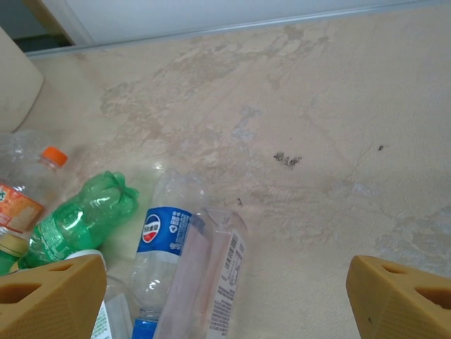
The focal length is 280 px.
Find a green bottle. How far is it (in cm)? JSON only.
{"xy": [77, 212], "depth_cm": 28.8}
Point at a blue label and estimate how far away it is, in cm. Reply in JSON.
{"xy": [162, 247], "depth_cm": 24.5}
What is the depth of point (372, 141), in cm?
30.4
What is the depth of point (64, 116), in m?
0.496
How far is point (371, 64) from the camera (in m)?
0.363
